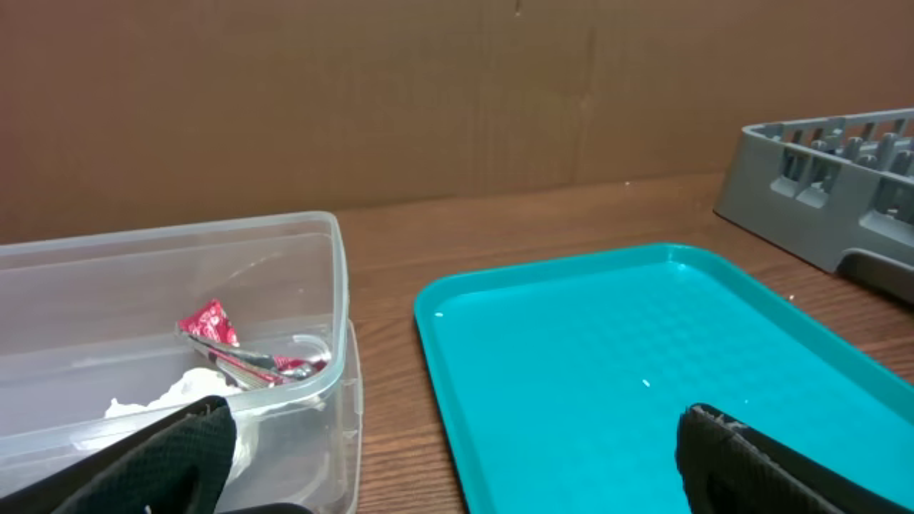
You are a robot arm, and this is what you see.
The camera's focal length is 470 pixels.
the teal serving tray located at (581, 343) separation from fingertips: 0.29m
